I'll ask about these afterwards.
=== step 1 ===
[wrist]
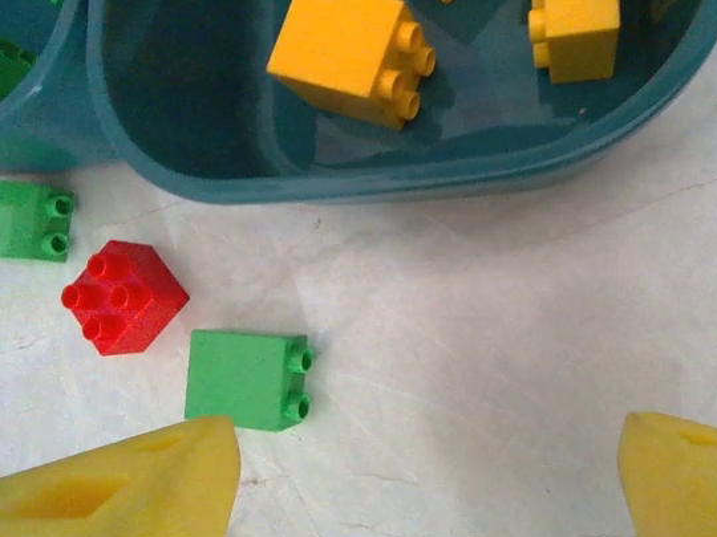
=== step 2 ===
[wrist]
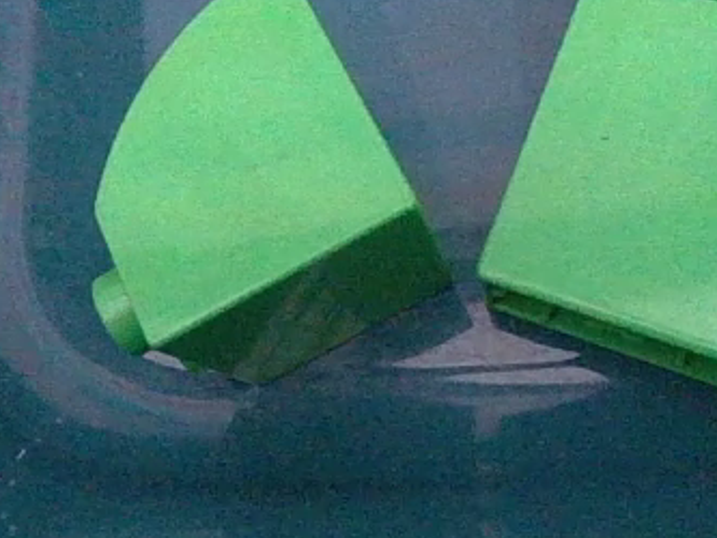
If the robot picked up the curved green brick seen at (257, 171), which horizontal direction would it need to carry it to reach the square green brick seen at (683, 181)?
Right.
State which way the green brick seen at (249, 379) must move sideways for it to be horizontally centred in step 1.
Right.
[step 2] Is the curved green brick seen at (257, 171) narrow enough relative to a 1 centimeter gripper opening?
No.
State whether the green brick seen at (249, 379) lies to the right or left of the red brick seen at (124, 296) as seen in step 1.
Right.
